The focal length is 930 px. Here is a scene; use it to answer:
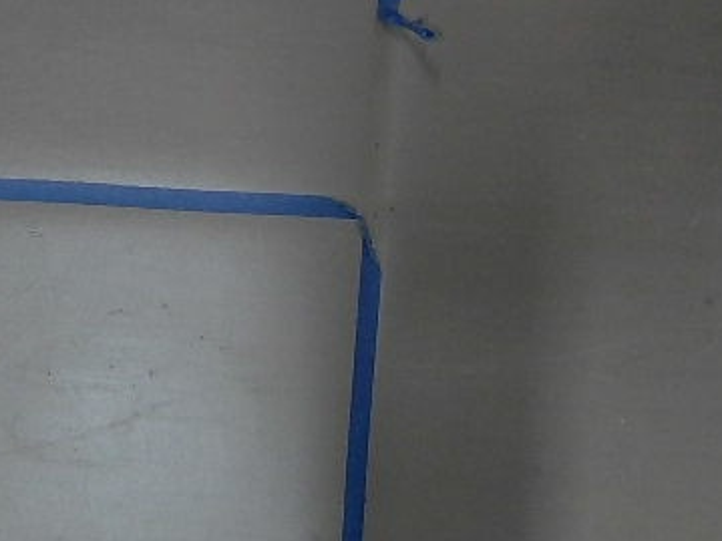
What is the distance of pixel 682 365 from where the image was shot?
1.476 feet

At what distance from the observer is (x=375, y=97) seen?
0.431m

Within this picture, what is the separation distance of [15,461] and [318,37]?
24.8 cm

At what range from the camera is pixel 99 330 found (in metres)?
0.436

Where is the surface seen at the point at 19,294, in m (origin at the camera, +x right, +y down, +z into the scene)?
(-0.162, 0.011, 0.432)

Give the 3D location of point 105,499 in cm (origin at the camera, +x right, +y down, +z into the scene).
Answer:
(-12.5, 11.2, 44.4)

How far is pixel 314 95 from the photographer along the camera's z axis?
43.0 cm

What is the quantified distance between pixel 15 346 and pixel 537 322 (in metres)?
0.248

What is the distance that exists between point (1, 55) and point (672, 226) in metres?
0.318

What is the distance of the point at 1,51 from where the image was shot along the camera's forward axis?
421 mm

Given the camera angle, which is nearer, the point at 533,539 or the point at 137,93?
the point at 137,93

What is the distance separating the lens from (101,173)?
42.9 cm

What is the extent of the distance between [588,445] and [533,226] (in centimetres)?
10.9

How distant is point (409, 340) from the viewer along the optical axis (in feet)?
1.453

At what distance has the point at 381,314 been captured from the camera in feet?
1.447

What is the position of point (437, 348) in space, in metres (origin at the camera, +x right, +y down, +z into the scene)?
(0.036, 0.037, 0.444)

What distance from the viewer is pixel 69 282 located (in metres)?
0.433

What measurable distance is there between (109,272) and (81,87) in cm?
8.5

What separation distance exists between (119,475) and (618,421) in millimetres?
242
